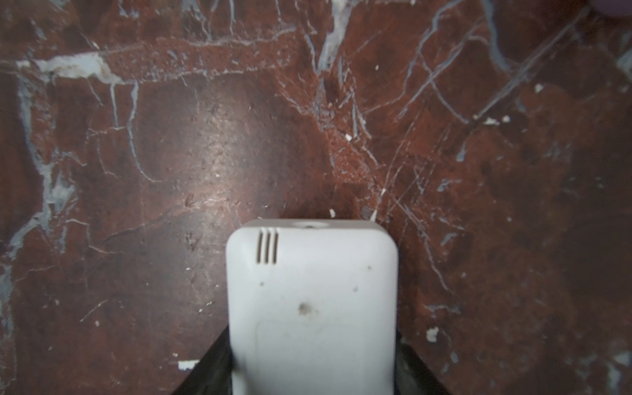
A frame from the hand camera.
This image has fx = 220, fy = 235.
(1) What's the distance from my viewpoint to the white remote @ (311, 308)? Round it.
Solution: roughly 7 centimetres
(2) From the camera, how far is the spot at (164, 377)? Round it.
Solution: roughly 11 centimetres
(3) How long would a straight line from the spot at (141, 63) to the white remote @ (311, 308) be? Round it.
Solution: roughly 12 centimetres
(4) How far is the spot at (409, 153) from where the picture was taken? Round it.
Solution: roughly 9 centimetres
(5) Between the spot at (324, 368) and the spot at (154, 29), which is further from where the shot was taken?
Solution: the spot at (154, 29)
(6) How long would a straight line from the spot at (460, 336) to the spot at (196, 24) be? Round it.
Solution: roughly 17 centimetres
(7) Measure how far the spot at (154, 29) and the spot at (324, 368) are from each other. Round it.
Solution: roughly 14 centimetres
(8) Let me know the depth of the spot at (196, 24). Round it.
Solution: roughly 10 centimetres
